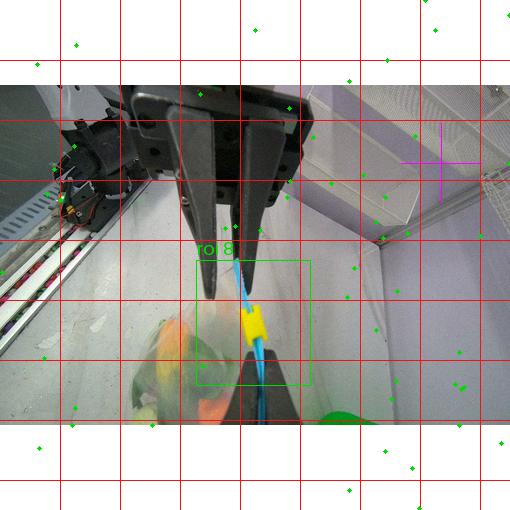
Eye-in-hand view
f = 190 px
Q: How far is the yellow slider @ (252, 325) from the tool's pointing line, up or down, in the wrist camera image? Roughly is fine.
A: 2 centimeters up.
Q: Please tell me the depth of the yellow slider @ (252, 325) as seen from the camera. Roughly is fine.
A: 8 centimeters.
